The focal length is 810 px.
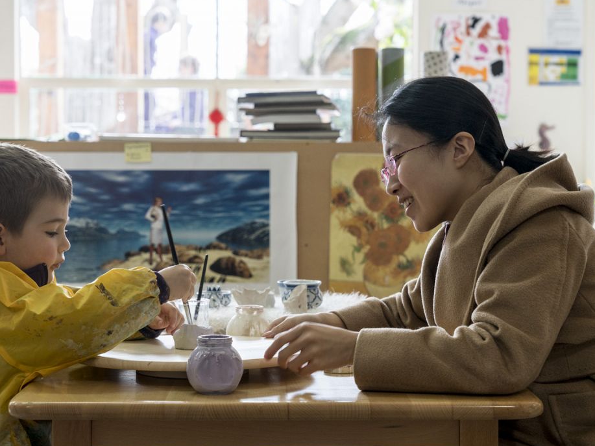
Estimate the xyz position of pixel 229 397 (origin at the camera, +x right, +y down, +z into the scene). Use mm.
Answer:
(-85, 217, 1006)

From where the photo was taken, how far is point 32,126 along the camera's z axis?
13.2 feet

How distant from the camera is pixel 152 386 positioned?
1093 mm

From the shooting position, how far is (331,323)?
4.62 feet

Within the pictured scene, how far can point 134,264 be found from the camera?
2795 mm

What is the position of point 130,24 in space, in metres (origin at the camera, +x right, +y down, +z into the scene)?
(-0.83, -0.99, 4.06)

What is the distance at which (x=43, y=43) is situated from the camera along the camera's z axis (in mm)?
4033

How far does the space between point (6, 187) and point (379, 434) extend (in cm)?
72

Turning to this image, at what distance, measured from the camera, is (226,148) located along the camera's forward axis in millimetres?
2791

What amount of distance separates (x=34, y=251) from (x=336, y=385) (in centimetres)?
55

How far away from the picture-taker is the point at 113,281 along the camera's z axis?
3.83 ft

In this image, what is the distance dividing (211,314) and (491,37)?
257cm

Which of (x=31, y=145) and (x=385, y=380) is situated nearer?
(x=385, y=380)

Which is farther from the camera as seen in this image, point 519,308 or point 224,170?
point 224,170

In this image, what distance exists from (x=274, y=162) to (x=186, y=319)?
1.41 m

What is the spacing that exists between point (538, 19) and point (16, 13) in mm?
2513

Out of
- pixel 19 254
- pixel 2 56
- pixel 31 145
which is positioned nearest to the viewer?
pixel 19 254

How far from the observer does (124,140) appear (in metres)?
2.79

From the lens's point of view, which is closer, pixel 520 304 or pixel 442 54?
pixel 520 304

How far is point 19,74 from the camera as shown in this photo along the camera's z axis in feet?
13.1

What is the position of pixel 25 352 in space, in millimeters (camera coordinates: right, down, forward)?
(-385, 183, 1142)

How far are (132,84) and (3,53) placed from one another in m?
0.62

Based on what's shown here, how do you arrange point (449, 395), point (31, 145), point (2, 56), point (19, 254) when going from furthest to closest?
point (2, 56), point (31, 145), point (19, 254), point (449, 395)
